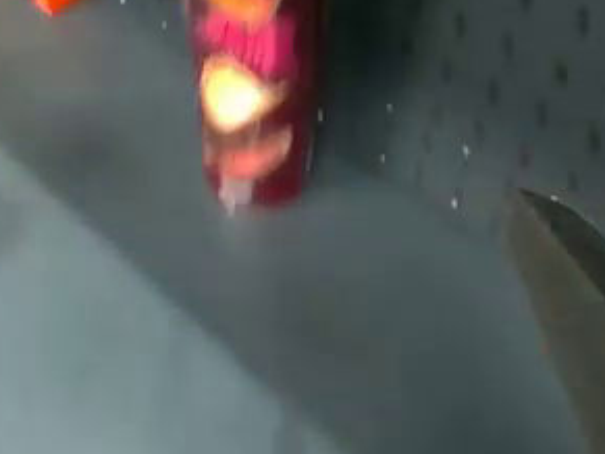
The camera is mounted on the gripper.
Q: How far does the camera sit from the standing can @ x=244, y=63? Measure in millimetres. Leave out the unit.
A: 316
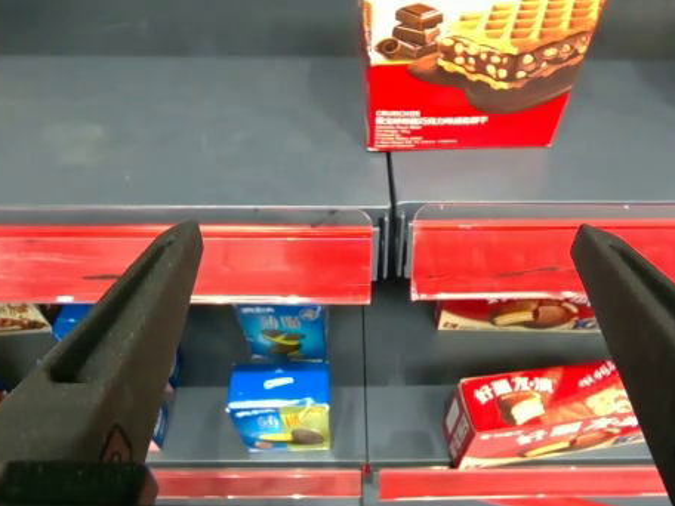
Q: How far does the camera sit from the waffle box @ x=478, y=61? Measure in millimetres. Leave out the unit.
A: 209
